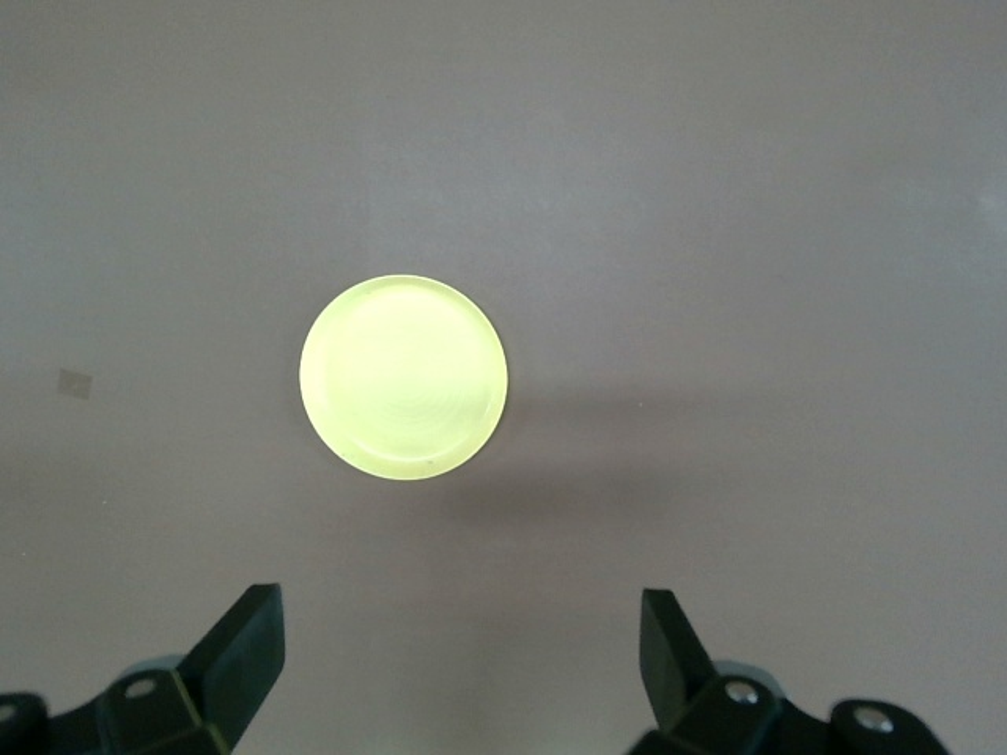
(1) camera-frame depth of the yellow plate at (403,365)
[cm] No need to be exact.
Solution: 56cm.
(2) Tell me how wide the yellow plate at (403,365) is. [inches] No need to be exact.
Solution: 7in.
